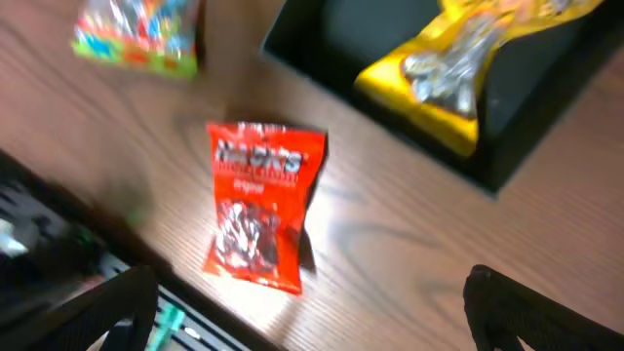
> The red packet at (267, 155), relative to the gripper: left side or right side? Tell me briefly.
That's left.
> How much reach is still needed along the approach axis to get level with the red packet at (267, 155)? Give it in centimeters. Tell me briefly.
About 21 centimetres.
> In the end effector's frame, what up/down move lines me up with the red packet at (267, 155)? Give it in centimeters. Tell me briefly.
Move 4 centimetres down.
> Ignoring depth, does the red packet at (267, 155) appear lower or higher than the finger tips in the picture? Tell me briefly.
The red packet at (267, 155) is higher in the picture.
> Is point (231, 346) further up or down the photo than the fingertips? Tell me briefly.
In the photo, point (231, 346) appears further down.
